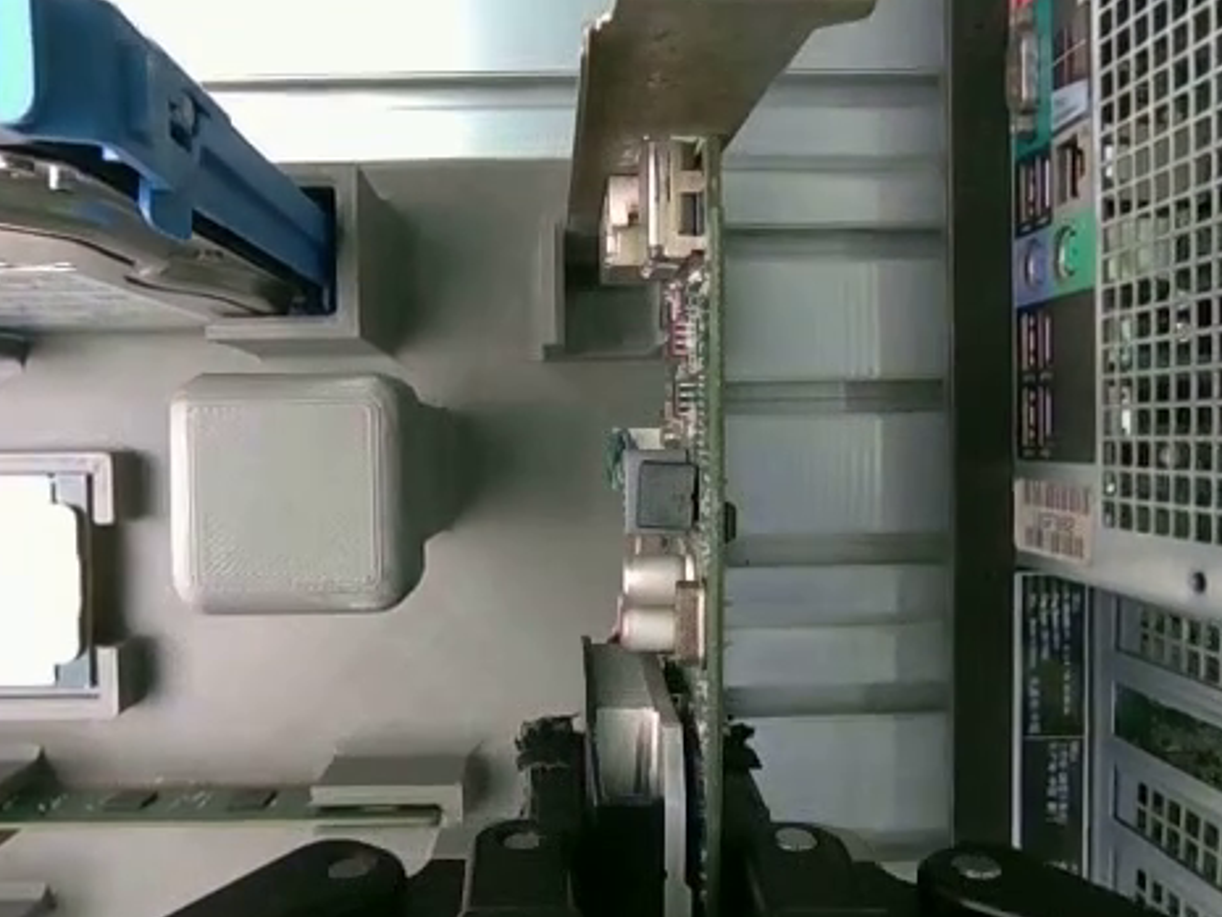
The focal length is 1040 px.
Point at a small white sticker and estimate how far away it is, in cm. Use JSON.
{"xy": [1049, 513], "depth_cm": 23.4}
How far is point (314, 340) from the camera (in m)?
0.224
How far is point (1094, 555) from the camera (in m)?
0.215
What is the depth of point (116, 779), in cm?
26.3
